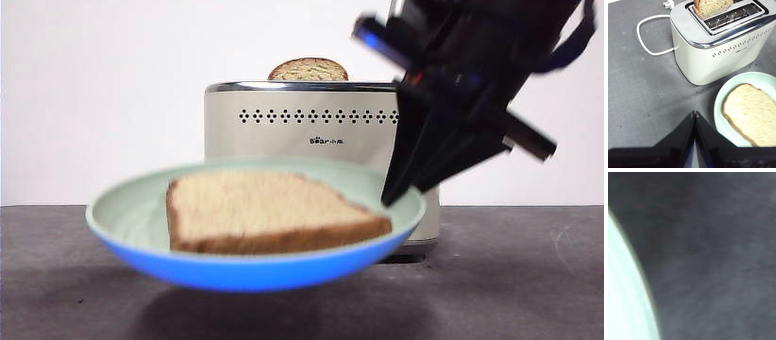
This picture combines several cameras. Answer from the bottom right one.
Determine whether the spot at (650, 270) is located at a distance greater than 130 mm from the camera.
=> yes
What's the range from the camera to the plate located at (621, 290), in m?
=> Maybe 0.145 m.
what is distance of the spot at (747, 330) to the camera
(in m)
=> 0.200 m, roughly.
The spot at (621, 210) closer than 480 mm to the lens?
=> yes
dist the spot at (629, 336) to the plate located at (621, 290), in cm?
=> approx 1.8 cm
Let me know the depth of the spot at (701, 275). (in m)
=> Roughly 0.212 m.
